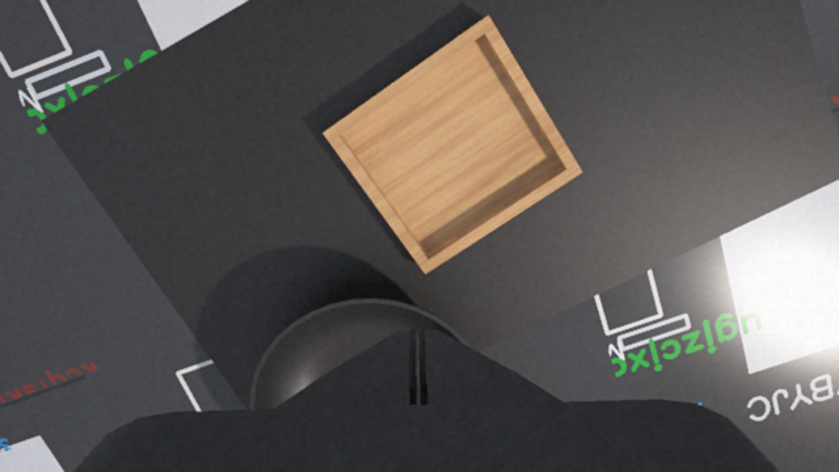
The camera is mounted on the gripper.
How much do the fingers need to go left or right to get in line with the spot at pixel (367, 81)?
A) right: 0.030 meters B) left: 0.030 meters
B
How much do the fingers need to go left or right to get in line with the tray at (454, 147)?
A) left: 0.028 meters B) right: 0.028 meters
B
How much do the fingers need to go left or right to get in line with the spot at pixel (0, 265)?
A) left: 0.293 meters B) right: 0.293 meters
A
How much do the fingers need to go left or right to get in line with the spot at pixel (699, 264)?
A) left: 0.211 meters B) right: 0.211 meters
B
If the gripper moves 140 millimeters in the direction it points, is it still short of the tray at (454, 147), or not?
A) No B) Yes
B
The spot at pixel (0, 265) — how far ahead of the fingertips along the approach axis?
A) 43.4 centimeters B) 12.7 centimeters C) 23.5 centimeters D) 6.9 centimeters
C
